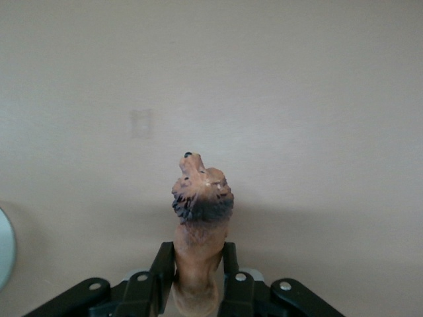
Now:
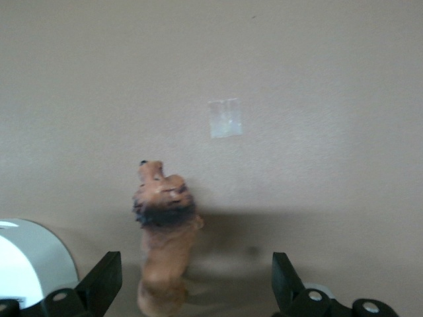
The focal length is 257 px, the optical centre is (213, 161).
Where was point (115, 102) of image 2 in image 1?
[56, 103]
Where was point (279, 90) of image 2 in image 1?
[185, 105]
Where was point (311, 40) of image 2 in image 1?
[215, 66]
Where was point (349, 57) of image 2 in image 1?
[243, 82]
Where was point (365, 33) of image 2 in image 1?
[258, 63]
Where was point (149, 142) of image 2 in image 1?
[79, 138]
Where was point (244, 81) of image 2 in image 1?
[159, 95]
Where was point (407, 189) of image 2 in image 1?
[275, 192]
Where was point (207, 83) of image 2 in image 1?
[129, 94]
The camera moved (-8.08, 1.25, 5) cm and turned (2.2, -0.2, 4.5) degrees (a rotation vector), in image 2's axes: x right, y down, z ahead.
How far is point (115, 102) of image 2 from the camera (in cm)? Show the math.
In image 1: (56, 103)
Lens distortion: small
With the camera's turn undone = (56, 103) rotated by (-2.2, 0.2, -4.5) degrees = (55, 126)
Shift in x = 55 - 115 = -60 px
Pixels from centre = 55 - 213 = -158 px
Depth = (focal length × move right - pixels from centre × move ahead) / shift = (257 × (-8.08) - (-158) × 5) / (-60) = (-2076.56 - (-790)) / (-60) = -1286.56 / (-60) = 21.4 cm
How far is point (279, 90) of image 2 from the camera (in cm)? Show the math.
In image 1: (185, 105)
Lens distortion: small
With the camera's turn undone = (185, 105) rotated by (-2.2, 0.2, -4.5) degrees = (182, 118)
Shift in x = 182 - 279 = -97 px
Pixels from centre = 182 - 213 = -31 px
Depth = (focal length × move right - pixels from centre × move ahead) / shift = (257 × (-8.08) - (-31) × 5) / (-97) = (-2076.56 - (-155)) / (-97) = -1921.56 / (-97) = 19.8 cm
